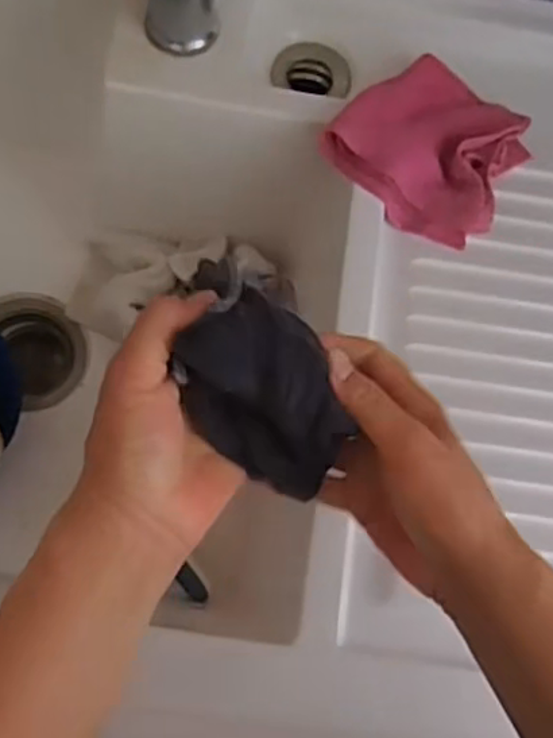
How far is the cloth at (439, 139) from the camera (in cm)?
55.0
